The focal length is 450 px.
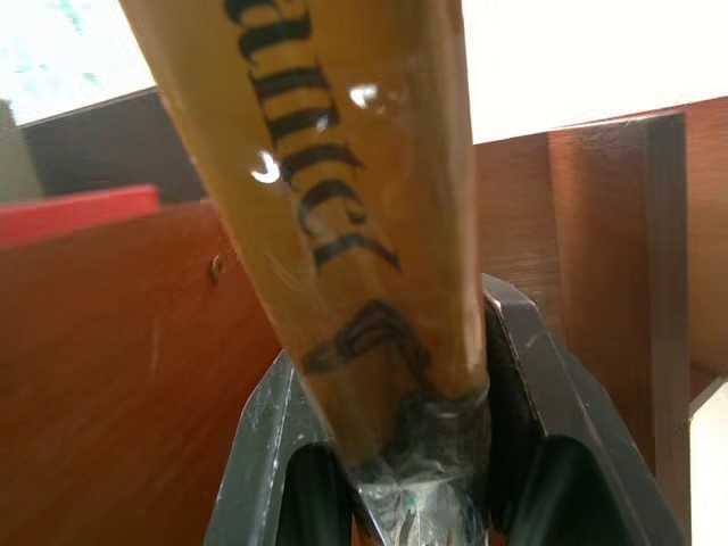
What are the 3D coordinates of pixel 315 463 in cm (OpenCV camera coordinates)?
(-0.6, 2.5, 6.0)

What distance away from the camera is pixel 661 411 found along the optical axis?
0.141 metres

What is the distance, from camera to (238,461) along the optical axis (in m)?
0.059

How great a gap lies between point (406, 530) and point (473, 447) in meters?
0.016

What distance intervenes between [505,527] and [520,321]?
29 millimetres

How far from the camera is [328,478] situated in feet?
0.199

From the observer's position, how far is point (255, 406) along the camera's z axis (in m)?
0.066

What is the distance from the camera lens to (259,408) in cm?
6.5

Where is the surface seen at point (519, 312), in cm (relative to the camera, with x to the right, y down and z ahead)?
(2.4, 0.6, 6.9)

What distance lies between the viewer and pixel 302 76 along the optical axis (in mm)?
41

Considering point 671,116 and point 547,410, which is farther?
point 671,116

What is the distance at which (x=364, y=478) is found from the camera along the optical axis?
0.061 meters

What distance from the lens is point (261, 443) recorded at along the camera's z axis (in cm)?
6.0

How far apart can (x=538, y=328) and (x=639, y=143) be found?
0.309 feet

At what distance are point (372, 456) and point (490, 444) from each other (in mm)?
17

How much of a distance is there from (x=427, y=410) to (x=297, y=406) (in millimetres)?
18

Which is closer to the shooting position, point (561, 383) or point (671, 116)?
point (561, 383)

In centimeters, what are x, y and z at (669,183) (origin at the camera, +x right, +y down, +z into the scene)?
(8.7, -2.6, 12.6)

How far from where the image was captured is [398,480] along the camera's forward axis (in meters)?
0.061

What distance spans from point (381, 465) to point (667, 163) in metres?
0.120

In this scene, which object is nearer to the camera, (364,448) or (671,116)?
(364,448)
